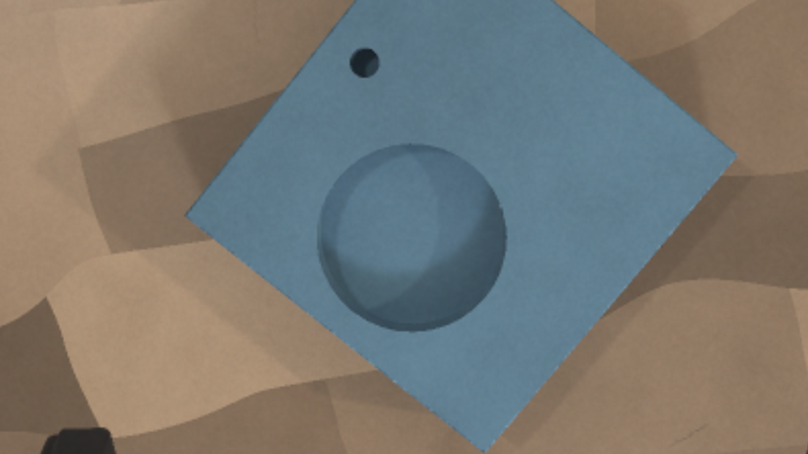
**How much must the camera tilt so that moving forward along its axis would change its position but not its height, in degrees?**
82 deg

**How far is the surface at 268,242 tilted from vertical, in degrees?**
90 deg

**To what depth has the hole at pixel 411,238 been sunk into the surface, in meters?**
0.008 m

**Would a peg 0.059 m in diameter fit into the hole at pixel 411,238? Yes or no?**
No

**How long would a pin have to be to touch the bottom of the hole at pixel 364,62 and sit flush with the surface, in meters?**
0.007 m

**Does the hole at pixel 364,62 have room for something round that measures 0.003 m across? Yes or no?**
Yes

